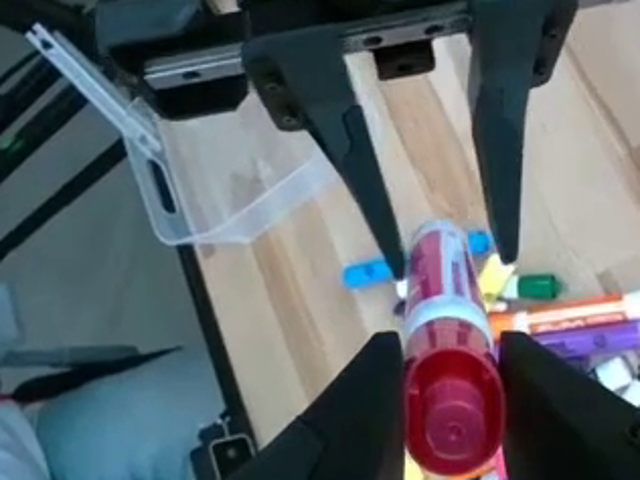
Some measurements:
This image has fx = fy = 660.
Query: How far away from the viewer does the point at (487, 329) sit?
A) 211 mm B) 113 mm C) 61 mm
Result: B
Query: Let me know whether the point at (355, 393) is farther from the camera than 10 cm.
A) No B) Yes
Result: A
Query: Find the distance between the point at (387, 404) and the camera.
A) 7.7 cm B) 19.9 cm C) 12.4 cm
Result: A
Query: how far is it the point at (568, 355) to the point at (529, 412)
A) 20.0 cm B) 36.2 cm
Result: B
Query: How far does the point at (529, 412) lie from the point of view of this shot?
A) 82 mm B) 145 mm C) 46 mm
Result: A
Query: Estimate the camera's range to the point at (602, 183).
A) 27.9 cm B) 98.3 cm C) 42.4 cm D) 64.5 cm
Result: C
